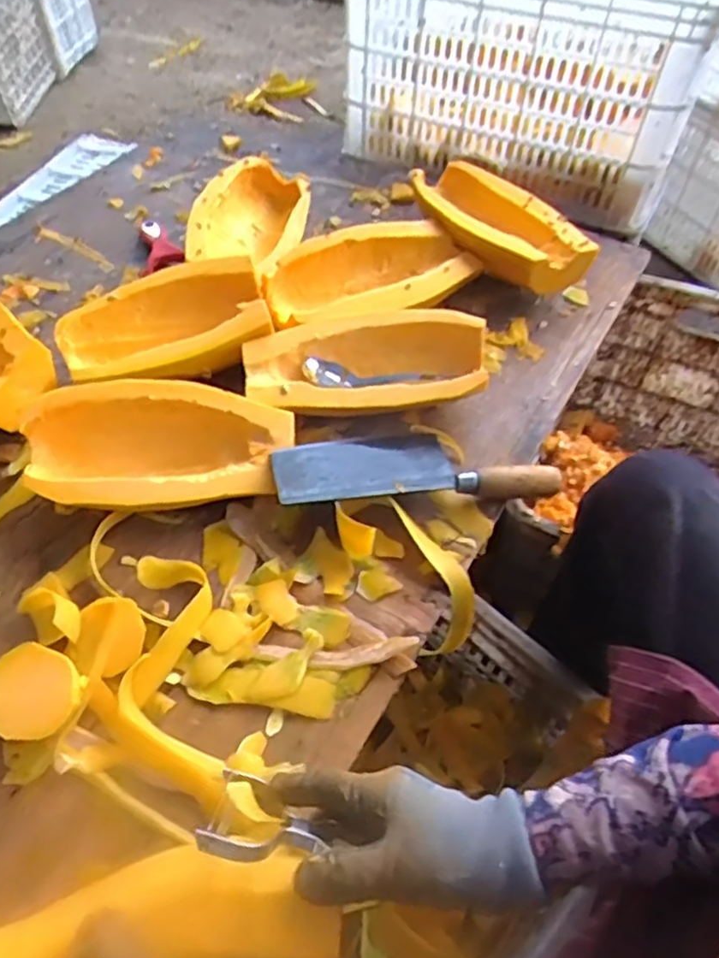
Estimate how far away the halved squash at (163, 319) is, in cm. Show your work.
Edges: (65, 366), (261, 293)
Physical size ≈ 22.3 cm
Size in pixels = √((261 - 65)² + (366 - 293)²) = 209 px
Focal length ≈ 660 px
Depth = focal length · physical size / size in pixels = 660 · 22.3 / 209 = 70.4 cm
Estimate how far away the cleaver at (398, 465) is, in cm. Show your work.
Edges: (272, 472), (557, 468)
Physical size ≈ 27.4 cm
Size in pixels = √((557 - 272)² + (472 - 468)²) = 285 px
Depth = focal length · physical size / size in pixels = 660 · 27.4 / 285 = 63.5 cm
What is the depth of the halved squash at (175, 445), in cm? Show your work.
Edges: (26, 440), (295, 440)
Physical size ≈ 25.0 cm
Size in pixels = 295 - 26 = 269 px
Depth = focal length · physical size / size in pixels = 660 · 25.0 / 269 = 61.3 cm
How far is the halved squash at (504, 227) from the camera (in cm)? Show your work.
Edges: (411, 170), (579, 281)
Physical size ≈ 25.0 cm
Size in pixels = √((579 - 411)² + (281 - 170)²) = 201 px
Depth = focal length · physical size / size in pixels = 660 · 25.0 / 201 = 82.1 cm
